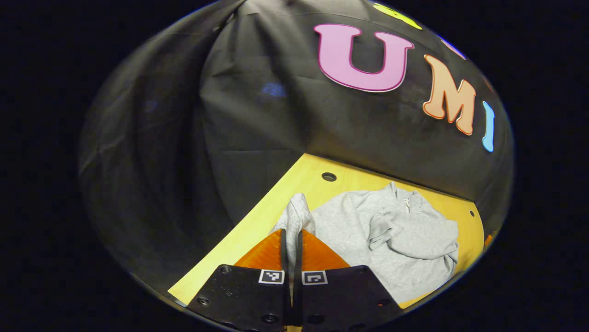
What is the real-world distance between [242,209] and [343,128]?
71.4cm

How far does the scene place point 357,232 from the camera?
264 millimetres

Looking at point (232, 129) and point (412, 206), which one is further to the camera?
point (232, 129)

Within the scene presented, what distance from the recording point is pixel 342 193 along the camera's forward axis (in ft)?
1.289

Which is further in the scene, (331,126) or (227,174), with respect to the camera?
(227,174)

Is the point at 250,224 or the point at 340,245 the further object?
the point at 250,224

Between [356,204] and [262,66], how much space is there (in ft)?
1.844

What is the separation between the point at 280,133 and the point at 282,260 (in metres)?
0.511

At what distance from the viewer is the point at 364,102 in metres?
0.384

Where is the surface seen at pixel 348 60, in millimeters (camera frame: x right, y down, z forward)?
(164, -368, 309)

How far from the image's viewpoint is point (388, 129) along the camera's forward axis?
1.343 feet

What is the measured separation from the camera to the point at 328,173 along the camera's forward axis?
502 mm

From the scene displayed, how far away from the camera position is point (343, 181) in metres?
0.463

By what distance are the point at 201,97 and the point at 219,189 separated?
0.519 meters

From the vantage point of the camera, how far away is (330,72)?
35.5cm

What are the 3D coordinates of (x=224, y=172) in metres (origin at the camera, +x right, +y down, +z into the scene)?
(-0.328, 0.025, 0.635)

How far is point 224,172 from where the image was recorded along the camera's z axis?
633mm

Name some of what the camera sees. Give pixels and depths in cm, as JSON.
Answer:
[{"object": "grey cuff", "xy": [297, 212], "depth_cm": 15.2}, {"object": "chest", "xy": [368, 208], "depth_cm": 32.7}]
